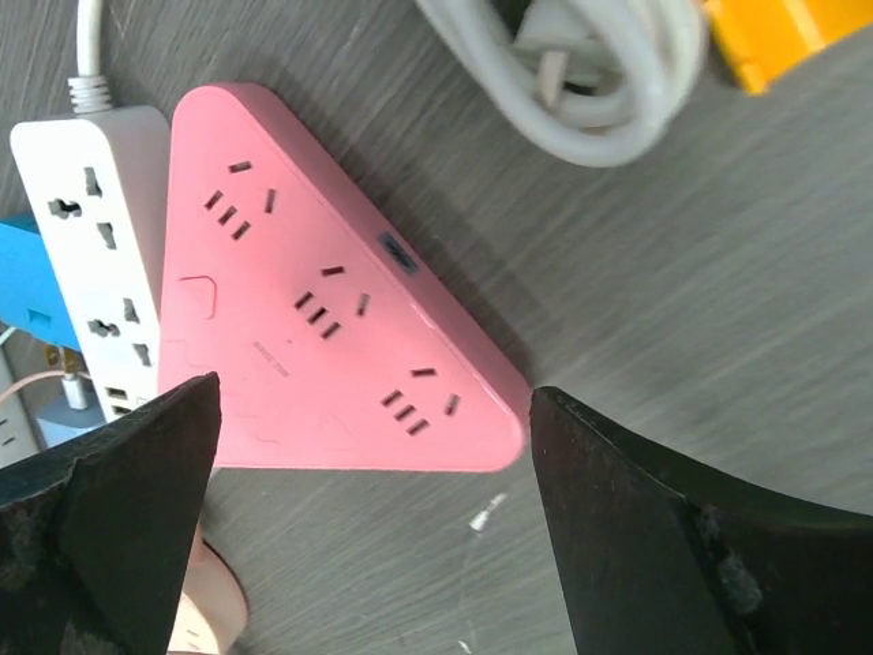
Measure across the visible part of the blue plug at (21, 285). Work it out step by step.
Actual size ~ 5.6 cm
Edge pixels: (0, 220), (39, 339)
Size in the image = sqrt((39 - 0)**2 + (339 - 220)**2) = 125 px
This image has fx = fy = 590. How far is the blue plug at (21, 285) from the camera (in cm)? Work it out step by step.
Depth = focal length * actual size / size in the image = 590 * 5.6 / 125 = 26.4 cm
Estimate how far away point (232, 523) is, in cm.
31.4
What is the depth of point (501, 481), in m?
0.23
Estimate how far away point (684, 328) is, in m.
0.18
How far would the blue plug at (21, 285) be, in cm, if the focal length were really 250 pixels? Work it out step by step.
Depth = focal length * actual size / size in the image = 250 * 5.6 / 125 = 11.2 cm
